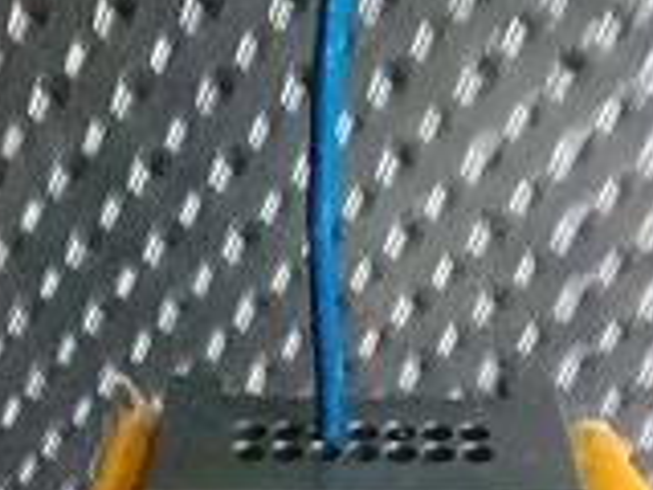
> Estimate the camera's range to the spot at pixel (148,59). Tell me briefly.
28.2 cm or so.
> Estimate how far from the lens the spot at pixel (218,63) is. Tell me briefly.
It's roughly 28.0 cm from the lens.
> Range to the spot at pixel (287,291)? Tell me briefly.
I'd say 30.7 cm.
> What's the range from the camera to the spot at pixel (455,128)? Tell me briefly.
28.1 cm, roughly.
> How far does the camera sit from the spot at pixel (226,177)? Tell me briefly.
Roughly 29.4 cm.
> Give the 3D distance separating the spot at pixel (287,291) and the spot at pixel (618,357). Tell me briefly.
I'd say 8.4 cm.
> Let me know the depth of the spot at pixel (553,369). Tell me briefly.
30.9 cm or so.
